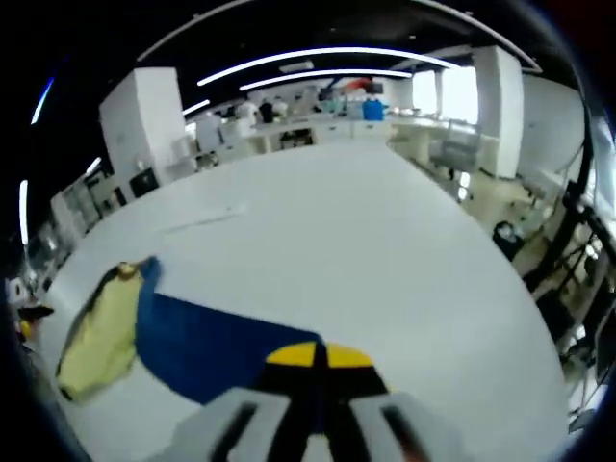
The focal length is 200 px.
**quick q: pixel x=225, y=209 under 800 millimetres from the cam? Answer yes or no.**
Yes

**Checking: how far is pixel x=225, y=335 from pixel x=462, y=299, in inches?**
About 10.1 inches, straight-line.

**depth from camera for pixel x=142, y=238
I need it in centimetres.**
42.7 centimetres, roughly.

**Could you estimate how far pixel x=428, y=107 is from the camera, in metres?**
Somewhere near 4.113 metres.

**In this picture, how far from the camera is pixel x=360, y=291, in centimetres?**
That's 21.9 centimetres.

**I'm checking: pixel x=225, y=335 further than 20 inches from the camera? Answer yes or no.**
No

